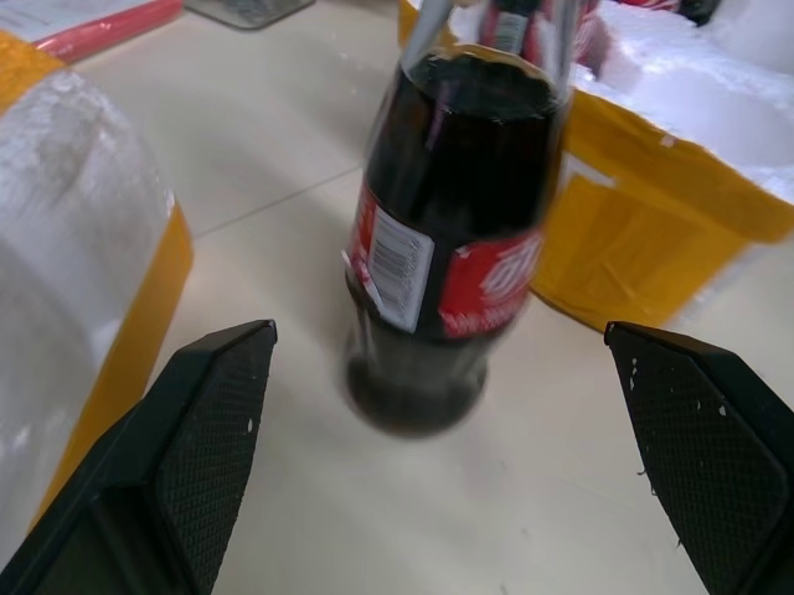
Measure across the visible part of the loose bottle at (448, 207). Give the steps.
Real size ≈ 5.0 cm
Edge pixels: (361, 186), (541, 230)
Size in pixels = √((541 - 361)² + (230 - 186)²) = 185 px
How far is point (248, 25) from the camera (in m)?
0.383
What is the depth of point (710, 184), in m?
0.163
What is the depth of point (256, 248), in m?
0.244
